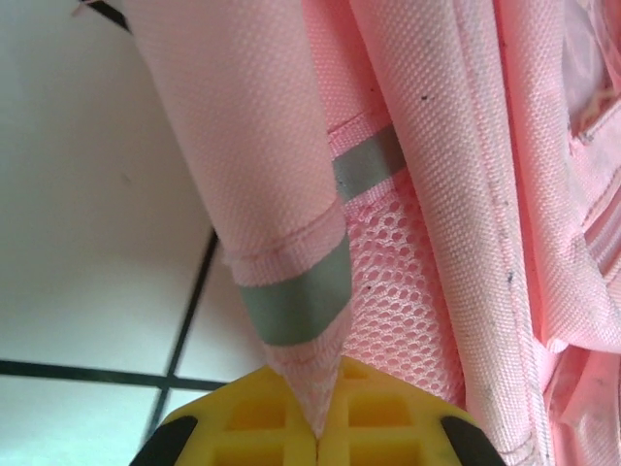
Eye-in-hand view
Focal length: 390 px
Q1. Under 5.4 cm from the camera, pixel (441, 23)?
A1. no

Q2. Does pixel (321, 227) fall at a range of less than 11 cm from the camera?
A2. yes

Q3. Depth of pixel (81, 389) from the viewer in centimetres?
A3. about 10.9 cm

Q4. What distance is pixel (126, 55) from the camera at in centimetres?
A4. about 11.2 cm

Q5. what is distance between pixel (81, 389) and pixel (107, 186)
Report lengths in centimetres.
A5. about 5.9 cm

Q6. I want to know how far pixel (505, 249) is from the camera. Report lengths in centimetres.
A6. about 8.7 cm

